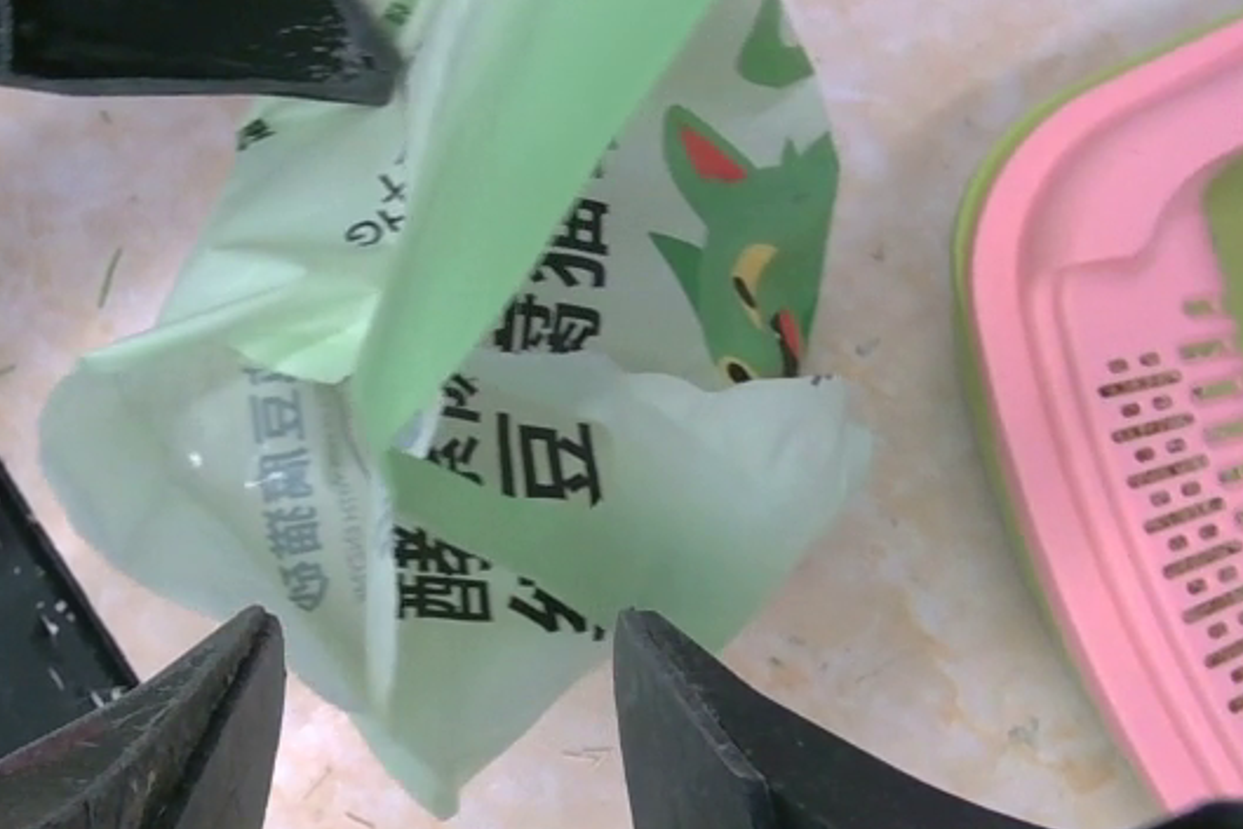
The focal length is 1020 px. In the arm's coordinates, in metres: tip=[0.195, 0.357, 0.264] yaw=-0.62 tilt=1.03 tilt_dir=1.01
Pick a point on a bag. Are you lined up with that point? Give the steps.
Bag: at (454, 433)
Going straight down, the gripper lands at: (481, 631)
Error right in the picture ≈ -0.005 m
Error up in the picture ≈ 0.038 m
Picture right, in the arm's axes = (cos(yaw), sin(yaw)) = (cos(-0.62), sin(-0.62)) = (0.814, -0.581)
Picture up, in the arm's axes = (-sin(yaw), cos(yaw)) = (0.581, 0.814)
Move = error right × picture right + error up × picture up = -0.005 × (0.814, -0.581) + 0.038 × (0.581, 0.814) = (0.018, 0.034) m
Target = tip + move = (0.195, 0.357) + (0.018, 0.034) = (0.213, 0.391) m
Distance to move = √(0.018² + 0.034²) = 0.038 m
Lined up (within 0.02 m)? 0.038 ≥ 0.02, so no
